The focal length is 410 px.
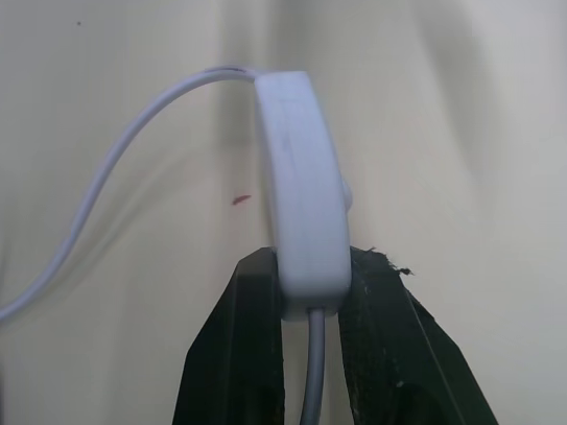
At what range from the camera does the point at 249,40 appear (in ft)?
0.614

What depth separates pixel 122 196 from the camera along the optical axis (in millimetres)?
157

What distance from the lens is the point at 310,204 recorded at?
0.256 ft

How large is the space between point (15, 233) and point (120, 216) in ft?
0.154

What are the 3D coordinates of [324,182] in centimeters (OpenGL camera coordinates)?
(0.8, 0.6, -8.0)

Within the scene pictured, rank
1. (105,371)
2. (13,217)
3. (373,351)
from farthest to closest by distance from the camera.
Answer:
(13,217), (105,371), (373,351)

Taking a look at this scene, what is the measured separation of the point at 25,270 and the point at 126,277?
0.044 metres

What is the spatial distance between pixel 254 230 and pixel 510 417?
88 millimetres

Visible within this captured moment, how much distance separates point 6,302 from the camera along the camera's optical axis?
0.145m

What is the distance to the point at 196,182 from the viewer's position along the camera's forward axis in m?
0.153

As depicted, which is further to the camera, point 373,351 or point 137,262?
point 137,262

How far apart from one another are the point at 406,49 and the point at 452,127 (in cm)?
4.3

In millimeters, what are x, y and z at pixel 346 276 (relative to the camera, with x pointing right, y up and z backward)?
(11, -12, -75)

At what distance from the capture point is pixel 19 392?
0.128m

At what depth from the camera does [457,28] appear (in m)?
0.167

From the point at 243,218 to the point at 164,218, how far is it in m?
0.030

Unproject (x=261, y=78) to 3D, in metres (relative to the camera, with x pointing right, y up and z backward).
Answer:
(-0.005, 0.031, -0.096)

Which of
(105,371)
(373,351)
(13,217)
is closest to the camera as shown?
(373,351)

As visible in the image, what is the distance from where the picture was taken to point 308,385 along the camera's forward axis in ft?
0.274

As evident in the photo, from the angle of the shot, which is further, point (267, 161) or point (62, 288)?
point (62, 288)

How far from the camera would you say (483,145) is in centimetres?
13.9
